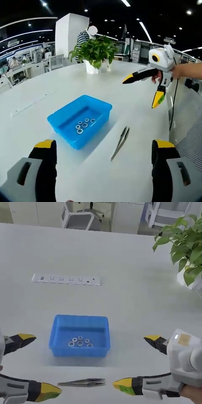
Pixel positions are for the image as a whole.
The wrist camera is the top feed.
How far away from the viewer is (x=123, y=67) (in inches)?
42.04

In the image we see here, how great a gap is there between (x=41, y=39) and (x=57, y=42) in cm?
272.3

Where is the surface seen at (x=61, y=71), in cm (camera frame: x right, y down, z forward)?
(-43.3, -32.5, 87.0)

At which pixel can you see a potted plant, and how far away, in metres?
[94,52], 0.588 metres

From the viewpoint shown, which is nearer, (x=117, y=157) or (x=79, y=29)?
(x=117, y=157)

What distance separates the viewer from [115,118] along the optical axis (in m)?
0.296

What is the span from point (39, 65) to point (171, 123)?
2783 millimetres

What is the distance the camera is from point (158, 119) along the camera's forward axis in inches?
11.21

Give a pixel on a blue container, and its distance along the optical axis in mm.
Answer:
[80,120], 285 mm

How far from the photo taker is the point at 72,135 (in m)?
0.231

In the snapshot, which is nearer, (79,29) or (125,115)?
(125,115)

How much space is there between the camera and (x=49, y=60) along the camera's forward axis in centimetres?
191.2

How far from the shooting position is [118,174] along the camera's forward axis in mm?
142

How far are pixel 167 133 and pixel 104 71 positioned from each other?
74.8cm

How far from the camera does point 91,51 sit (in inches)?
23.09

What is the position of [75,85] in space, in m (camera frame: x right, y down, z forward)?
(-0.162, -0.098, 0.533)

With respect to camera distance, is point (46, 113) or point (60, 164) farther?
point (46, 113)

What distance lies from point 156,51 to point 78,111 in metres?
0.326

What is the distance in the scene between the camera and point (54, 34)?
349.1cm
